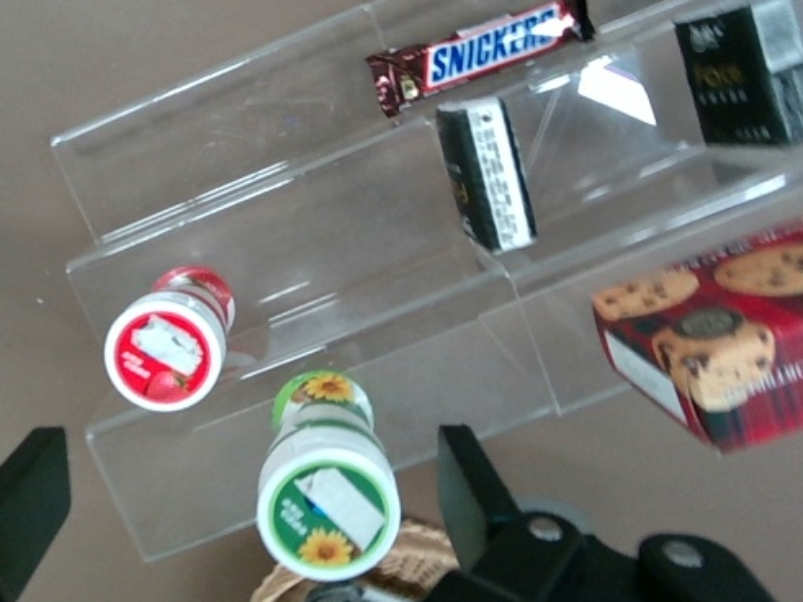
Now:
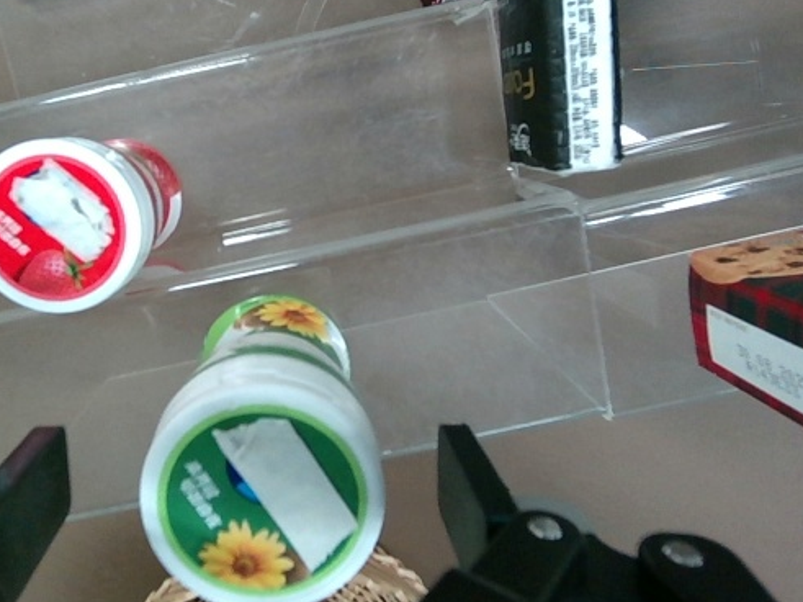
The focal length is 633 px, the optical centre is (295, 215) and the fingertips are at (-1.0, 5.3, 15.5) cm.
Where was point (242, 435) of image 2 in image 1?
[311, 480]
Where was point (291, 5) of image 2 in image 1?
[286, 127]
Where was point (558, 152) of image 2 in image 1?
[491, 240]
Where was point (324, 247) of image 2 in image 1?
[341, 331]
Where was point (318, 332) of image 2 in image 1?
[346, 396]
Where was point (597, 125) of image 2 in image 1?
[514, 217]
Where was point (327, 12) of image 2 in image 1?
[314, 125]
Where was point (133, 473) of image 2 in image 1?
[237, 506]
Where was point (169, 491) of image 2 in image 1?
[274, 518]
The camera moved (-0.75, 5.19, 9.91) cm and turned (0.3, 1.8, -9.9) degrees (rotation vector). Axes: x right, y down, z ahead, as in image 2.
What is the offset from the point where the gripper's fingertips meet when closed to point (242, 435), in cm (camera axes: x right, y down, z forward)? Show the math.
Match in image 1: (311, 480)
Lens distortion: small
Corrected for the turn = (311, 480) rotated by (-0.3, -1.8, 9.9) degrees = (245, 481)
Shift in y = 481 - 435 = 46 px
Pixels from centre = 481 - 215 = 266 px
Depth = (focal length · move down - pixels from centre · move ahead) / shift = (633 · 5.19 - 266 · 9.91) / 46 = (3285.27 - 2636.06) / 46 = 649.21 / 46 = 14.1 cm
Right of the camera = (x - centre x) · depth / focal length = (242 - 295) · 14.1 / 633 = -1.2 cm
Down from the camera = (y - centre y) · depth / focal length = (435 - 215) · 14.1 / 633 = 4.9 cm
From the fingertips = (right, down, depth) - fingertips = (-1.2, 4.9, 14.1) - (-1.0, 5.3, 15.5) = (-0.2, -0.4, -1.4) cm
Would the fingertips close on that exact spot? yes
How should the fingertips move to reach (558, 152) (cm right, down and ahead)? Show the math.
Match in image 1: (491, 240)
Lens distortion: small
Corrected for the turn = (491, 240) rotated by (-0.3, -1.8, 9.9) degrees = (462, 274)
Shift in y = 274 - 152 = 122 px
Pixels from centre = 274 - 215 = 59 px
Depth = (focal length · move down - pixels from centre · move ahead) / shift = (633 · 5.19 - 59 · 9.91) / 122 = (3285.27 - 584.69) / 122 = 2700.58 / 122 = 22.1 cm
Right of the camera = (x - centre x) · depth / focal length = (558 - 295) · 22.1 / 633 = 9.2 cm
Down from the camera = (y - centre y) · depth / focal length = (152 - 215) · 22.1 / 633 = -2.2 cm
From the fingertips = (right, down, depth) - fingertips = (9.2, -2.2, 22.1) - (-1.0, 5.3, 15.5) = (10.2, -7.5, 6.6) cm
Would the fingertips close on that exact spot? no
